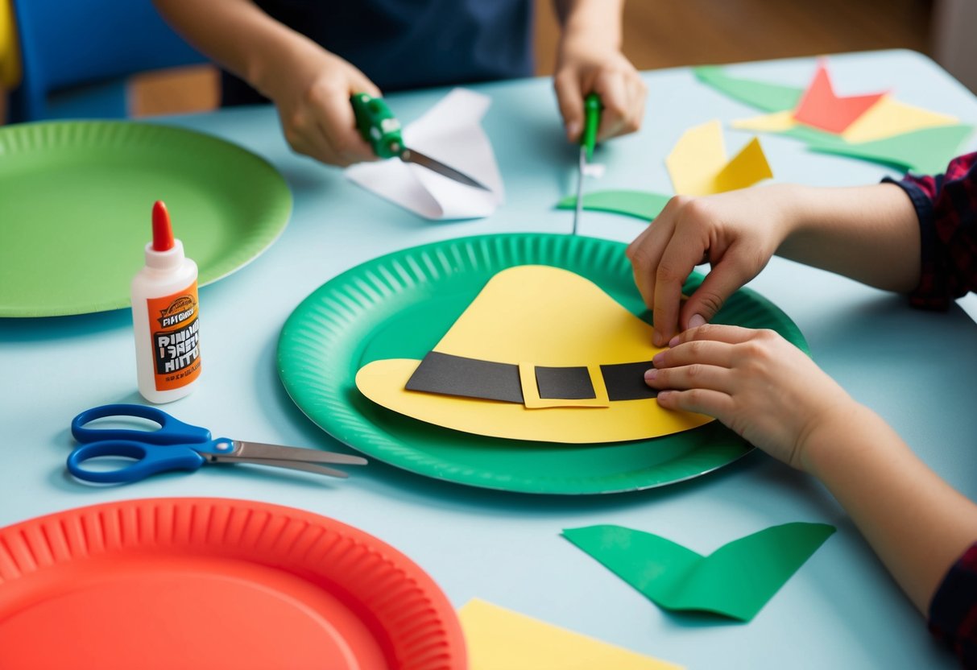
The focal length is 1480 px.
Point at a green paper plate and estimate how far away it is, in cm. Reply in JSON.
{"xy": [427, 312], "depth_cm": 80.5}
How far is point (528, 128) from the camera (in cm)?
100.2
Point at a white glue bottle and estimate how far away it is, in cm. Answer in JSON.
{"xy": [165, 316], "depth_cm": 68.7}
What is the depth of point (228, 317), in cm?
78.6
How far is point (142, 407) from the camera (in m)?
0.695
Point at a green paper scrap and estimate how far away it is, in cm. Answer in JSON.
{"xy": [703, 575], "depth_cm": 63.2}
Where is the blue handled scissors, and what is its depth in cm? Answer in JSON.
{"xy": [179, 448], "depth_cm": 67.5}
